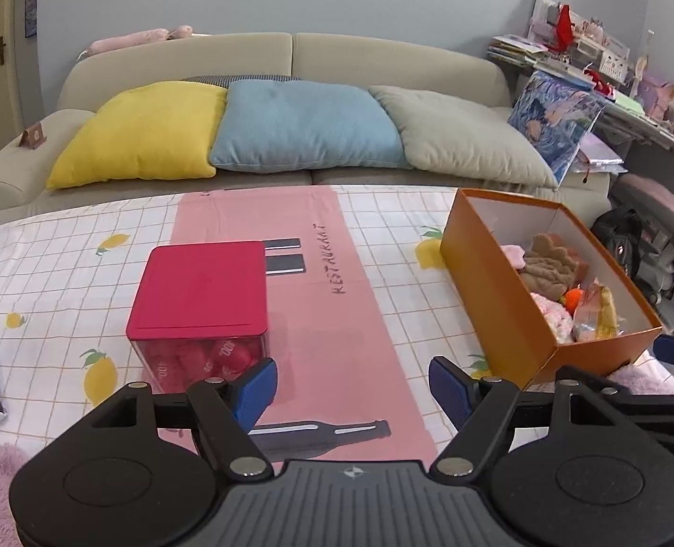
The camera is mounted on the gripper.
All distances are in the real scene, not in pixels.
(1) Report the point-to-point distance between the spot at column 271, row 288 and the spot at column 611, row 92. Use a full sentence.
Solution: A straight line from the spot at column 271, row 288 to the spot at column 611, row 92 would be 150.9 cm long.
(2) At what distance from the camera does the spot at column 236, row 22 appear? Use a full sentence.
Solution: Measured from the camera, the spot at column 236, row 22 is 114.8 cm away.
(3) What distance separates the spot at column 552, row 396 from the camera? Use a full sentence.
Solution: From where the picture was taken, the spot at column 552, row 396 is about 8.2 cm away.
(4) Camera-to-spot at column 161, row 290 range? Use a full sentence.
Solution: The estimated depth of the spot at column 161, row 290 from the camera is 28.0 cm.
